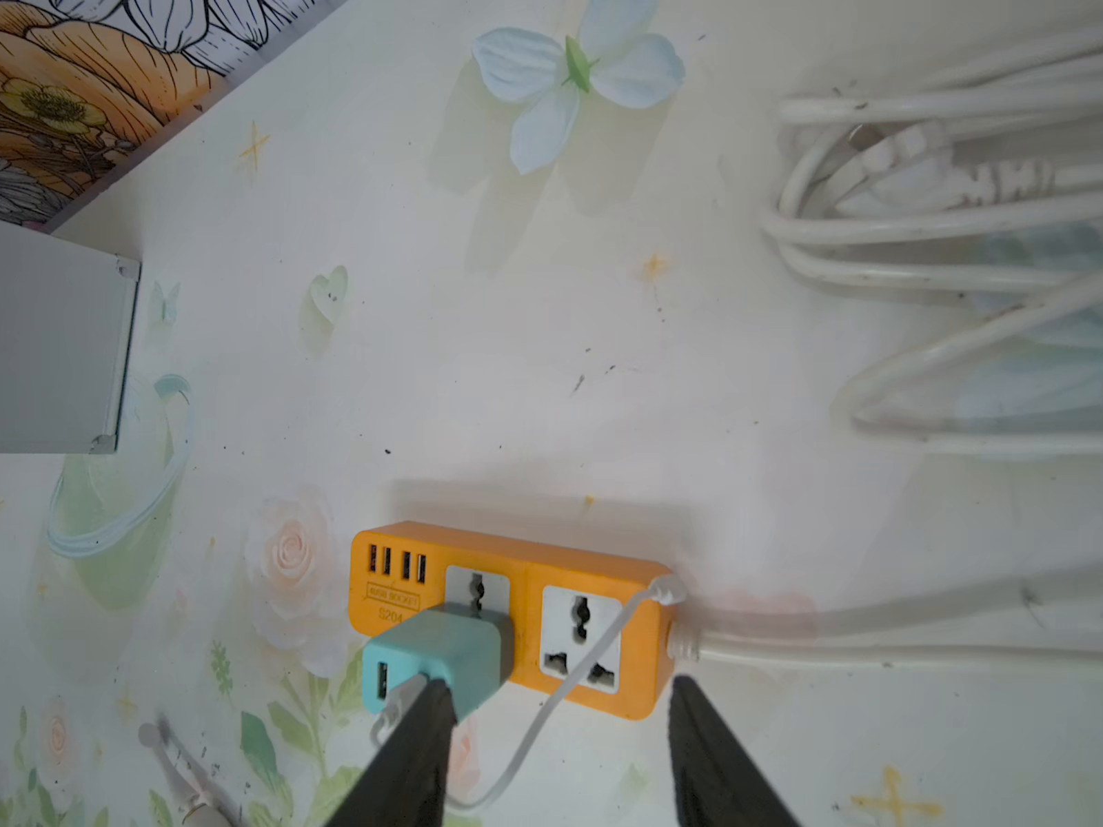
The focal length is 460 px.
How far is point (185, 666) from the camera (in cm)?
35.3
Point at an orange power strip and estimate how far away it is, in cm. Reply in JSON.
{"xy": [402, 555], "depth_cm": 22.5}
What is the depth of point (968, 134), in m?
0.141
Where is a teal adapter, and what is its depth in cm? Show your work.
Location: (453, 644)
Endpoints: (363, 654), (511, 667)
Size in pixels = √((511 − 363)² + (667 − 654)²) = 149 px
Actual size ≈ 5.6 cm
Depth = focal length × actual size ÷ size in pixels = 460 × 5.6 ÷ 149 = 17.3 cm
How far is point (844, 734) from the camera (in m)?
0.171
